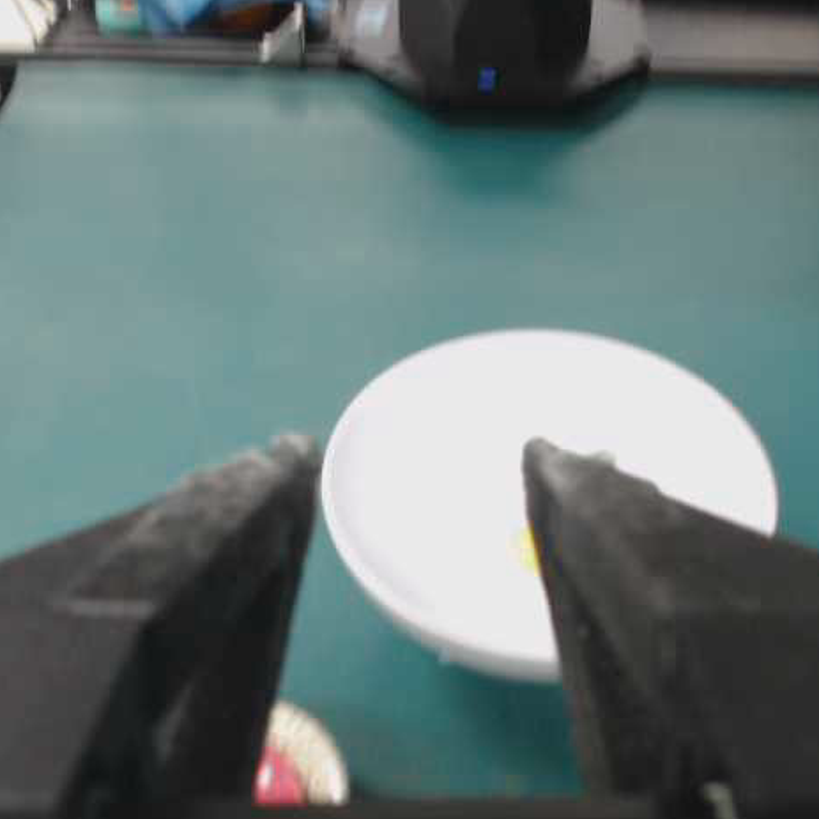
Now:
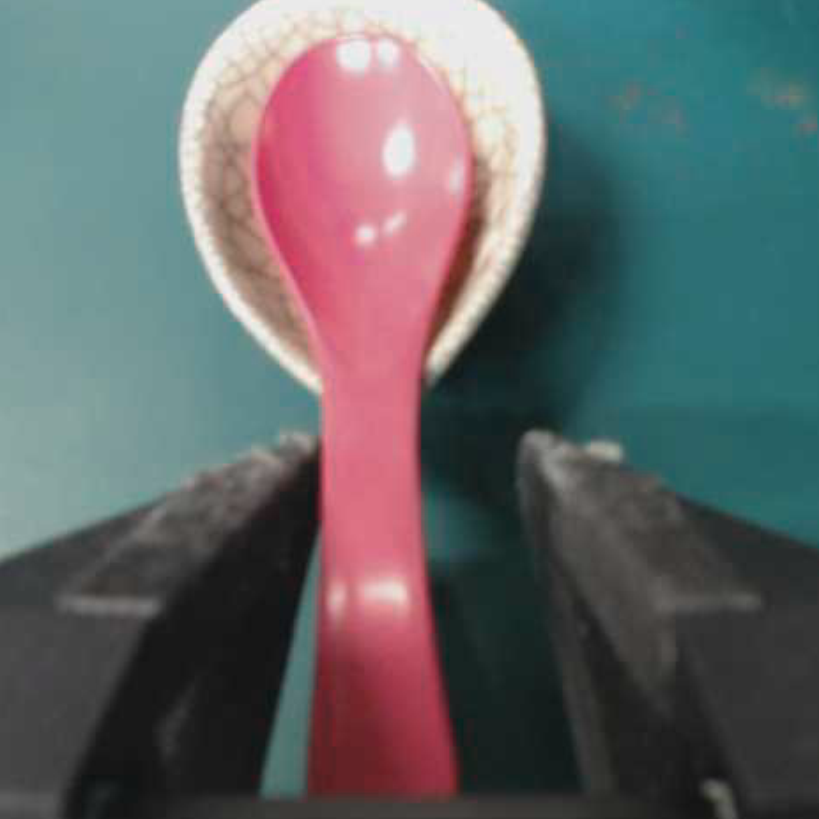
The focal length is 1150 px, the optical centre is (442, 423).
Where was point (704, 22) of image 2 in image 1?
[469, 736]
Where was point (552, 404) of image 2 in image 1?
out of view
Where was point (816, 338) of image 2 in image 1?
out of view
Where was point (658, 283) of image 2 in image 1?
out of view
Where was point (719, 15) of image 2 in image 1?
[478, 732]
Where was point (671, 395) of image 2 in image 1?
out of view
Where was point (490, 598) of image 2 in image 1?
out of view
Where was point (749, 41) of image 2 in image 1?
[493, 753]
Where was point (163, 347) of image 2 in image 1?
out of view
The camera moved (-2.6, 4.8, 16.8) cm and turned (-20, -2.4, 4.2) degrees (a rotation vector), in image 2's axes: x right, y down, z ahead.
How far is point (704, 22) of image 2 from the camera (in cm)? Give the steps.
Match in image 1: (469, 736)
Lens distortion: small
Corrected for the turn = (469, 736) rotated by (20, 2.4, -4.2) degrees = (524, 323)
Shift in y = 323 − 22 = 301 px
Pixels from centre = 323 − 423 = -100 px
Depth = (focal length × move down − pixels from centre × move ahead) ÷ shift = (1150 × 4.8 − (-100) × 16.8) ÷ 301 = (5520 − (-1680)) ÷ 301 = 7200 ÷ 301 = 23.9 cm
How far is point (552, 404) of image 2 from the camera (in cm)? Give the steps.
Match in image 1: out of view, so can't triangulate
Estimated depth ≈ 20.2 cm
